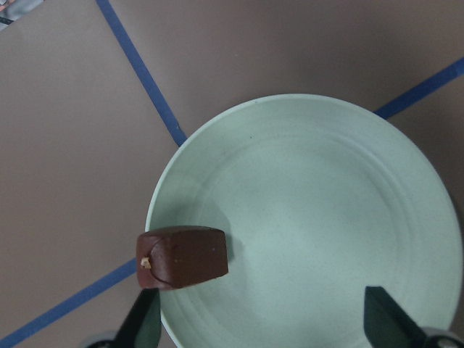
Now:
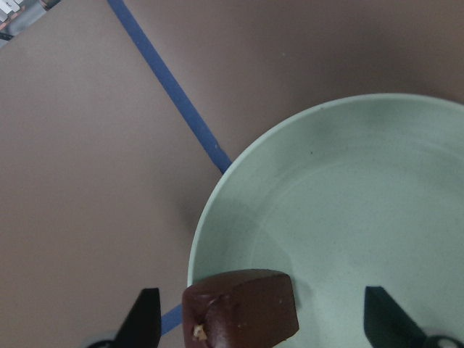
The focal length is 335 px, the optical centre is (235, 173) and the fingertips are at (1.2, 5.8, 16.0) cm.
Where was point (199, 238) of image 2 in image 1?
[155, 200]
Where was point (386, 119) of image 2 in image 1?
[308, 115]
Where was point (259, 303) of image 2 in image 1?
[194, 247]
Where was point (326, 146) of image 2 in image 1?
[262, 132]
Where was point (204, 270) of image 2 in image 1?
[159, 224]
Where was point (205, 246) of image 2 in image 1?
[161, 207]
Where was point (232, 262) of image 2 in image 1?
[183, 220]
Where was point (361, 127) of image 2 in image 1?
[289, 120]
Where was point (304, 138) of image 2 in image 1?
[244, 125]
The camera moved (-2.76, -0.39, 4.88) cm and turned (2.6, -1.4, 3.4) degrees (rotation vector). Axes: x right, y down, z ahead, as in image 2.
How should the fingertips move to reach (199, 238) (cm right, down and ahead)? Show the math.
Match in image 1: (155, 200)
Lens distortion: small
Without the rotation = (155, 200) rotated by (-2.6, 1.4, -3.4) degrees = (165, 220)
Parallax in x = 165 - 199 = -34 px
Pixels from centre = 165 - 235 = -70 px
Depth = (focal length * move right - pixels from centre * move ahead) / parallax = (335 * (-2.76) - (-70) * 4.88) / (-34) = (-924.6 - (-341.6)) / (-34) = -583 / (-34) = 17.1 cm
Right of the camera = (x - centre x) * depth / focal length = (199 - 235) * 17.1 / 335 = -1.8 cm
Down from the camera = (y - centre y) * depth / focal length = (238 - 173) * 17.1 / 335 = 3.3 cm
From the fingertips = (right, down, depth) - fingertips = (-1.8, 3.3, 17.1) - (1.2, 5.8, 16.0) = (-3.0, -2.5, 1.1) cm
Between the fingers? no
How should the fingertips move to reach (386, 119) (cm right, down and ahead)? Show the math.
Match in image 1: (308, 115)
Lens distortion: small
Without the rotation = (308, 115) rotated by (-2.6, 1.4, -3.4) degrees = (313, 126)
Parallax in x = 313 - 386 = -73 px
Pixels from centre = 313 - 235 = 78 px
Depth = (focal length * move right - pixels from centre * move ahead) / parallax = (335 * (-2.76) - 78 * 4.88) / (-73) = (-924.6 - 380.64) / (-73) = -1305.24 / (-73) = 17.9 cm
Right of the camera = (x - centre x) * depth / focal length = (386 - 235) * 17.9 / 335 = 8.1 cm
Down from the camera = (y - centre y) * depth / focal length = (119 - 173) * 17.9 / 335 = -2.9 cm
From the fingertips = (right, down, depth) - fingertips = (8.1, -2.9, 17.9) - (1.2, 5.8, 16.0) = (6.9, -8.7, 1.9) cm
Between the fingers? no
